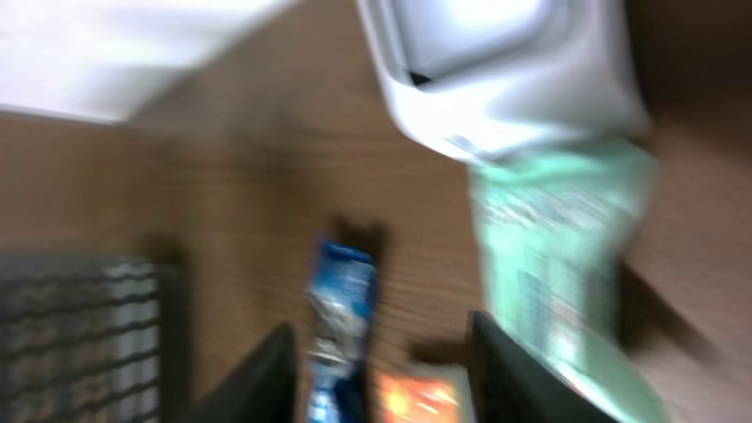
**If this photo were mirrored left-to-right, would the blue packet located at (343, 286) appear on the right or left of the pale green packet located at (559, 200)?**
right

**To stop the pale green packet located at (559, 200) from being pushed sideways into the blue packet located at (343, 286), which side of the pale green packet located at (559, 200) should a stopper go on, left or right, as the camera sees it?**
left

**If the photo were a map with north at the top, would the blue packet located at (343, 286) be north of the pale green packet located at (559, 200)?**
no

